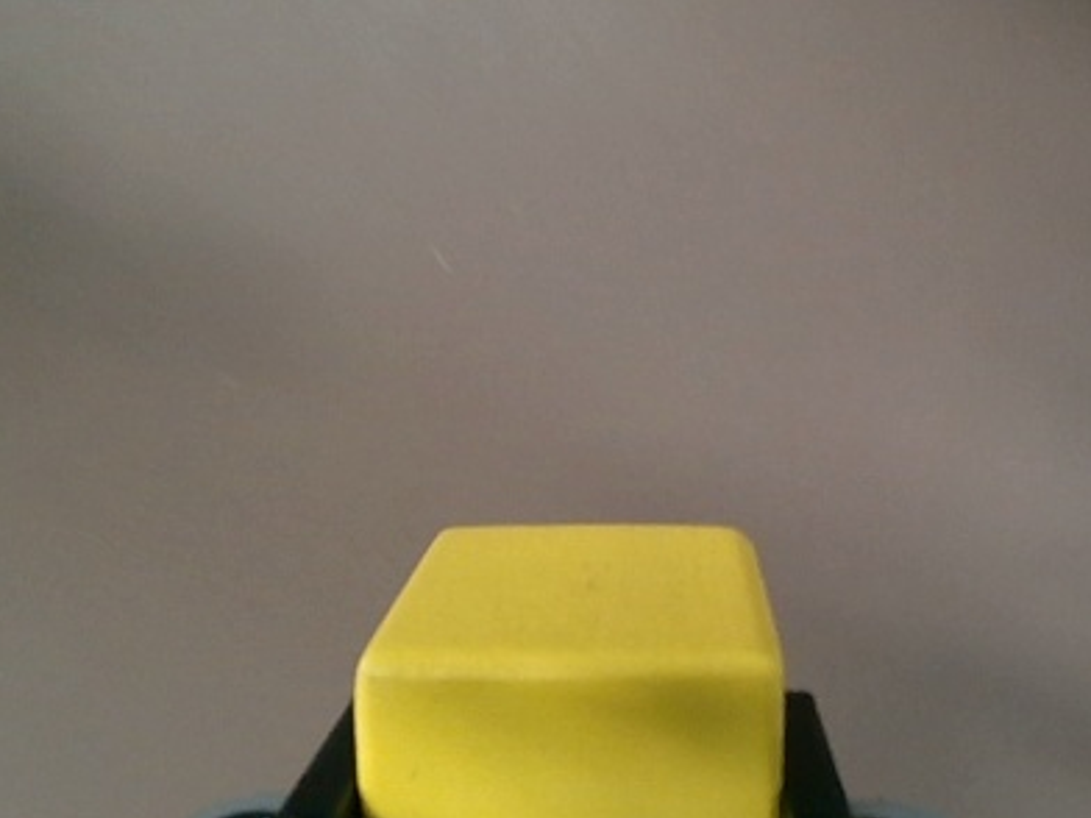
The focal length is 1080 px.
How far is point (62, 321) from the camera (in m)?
0.408
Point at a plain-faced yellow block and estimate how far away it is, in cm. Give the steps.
Position in the image: (574, 688)
Edge pixels: (360, 773), (780, 773)
Size in pixels = 780 − 360 = 420 px
Physical size ≈ 5.0 cm
Depth = focal length × physical size / size in pixels = 1080 × 5.0 / 420 = 12.9 cm
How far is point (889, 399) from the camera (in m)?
0.412
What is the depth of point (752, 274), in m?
0.406
